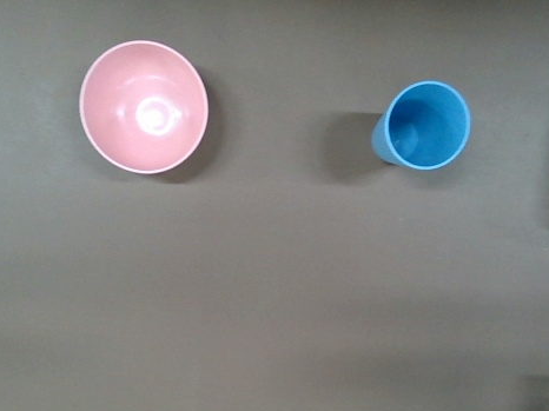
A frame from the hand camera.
In a per-half count of items, which half's total, right or left, does the blue cup add to?
Answer:
right
If the blue cup gets towed away from the middle of the image, which side goes last, right or left?
Answer:
left
